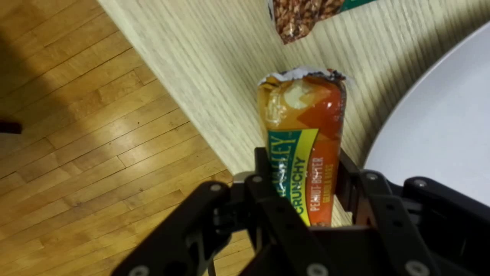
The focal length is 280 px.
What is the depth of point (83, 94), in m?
0.983
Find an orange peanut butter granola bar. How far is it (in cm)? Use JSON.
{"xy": [306, 103], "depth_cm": 12.1}
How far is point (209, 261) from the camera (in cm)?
11.3
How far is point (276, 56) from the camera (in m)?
0.176
